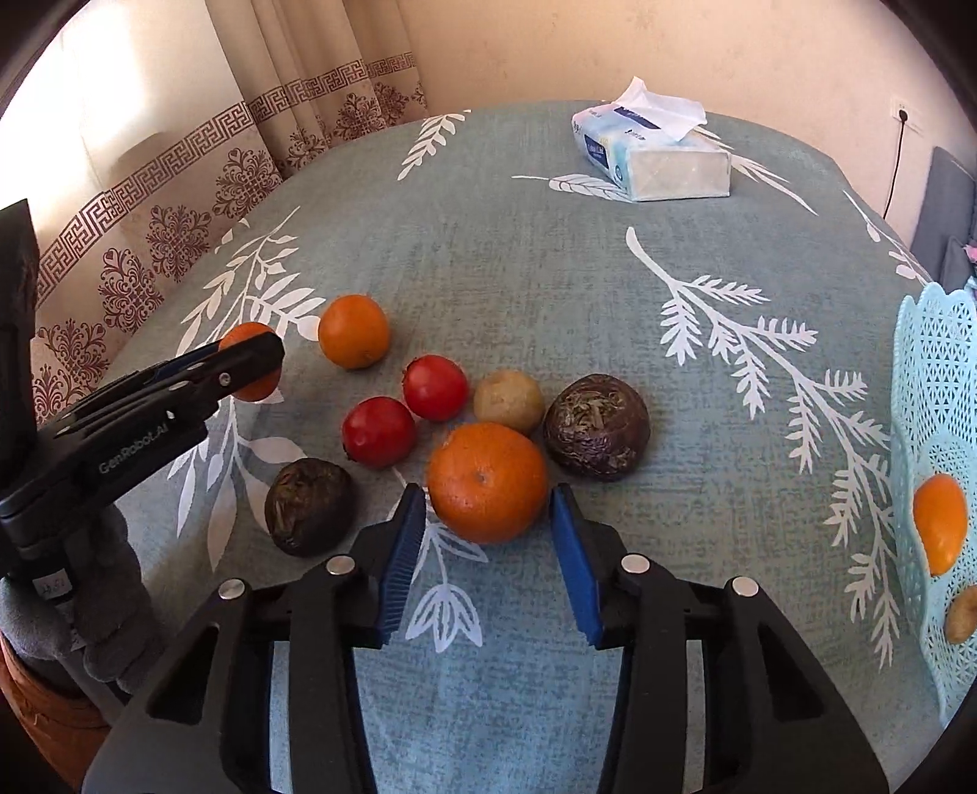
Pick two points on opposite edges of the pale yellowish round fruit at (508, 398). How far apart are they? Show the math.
True size ≈ 2.7 cm
Edges: (475, 389), (545, 409)
Size in the image = √((545 - 475)² + (409 - 389)²) = 73 px
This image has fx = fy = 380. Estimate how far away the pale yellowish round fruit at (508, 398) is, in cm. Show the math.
Distance from the camera = focal length × true size / size in the image = 380 × 2.7 / 73 = 14.1 cm
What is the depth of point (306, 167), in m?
0.443
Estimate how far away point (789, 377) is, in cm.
13.1
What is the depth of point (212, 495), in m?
0.160
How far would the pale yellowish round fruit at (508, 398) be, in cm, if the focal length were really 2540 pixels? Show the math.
Distance from the camera = focal length × true size / size in the image = 2540 × 2.7 / 73 = 93.9 cm
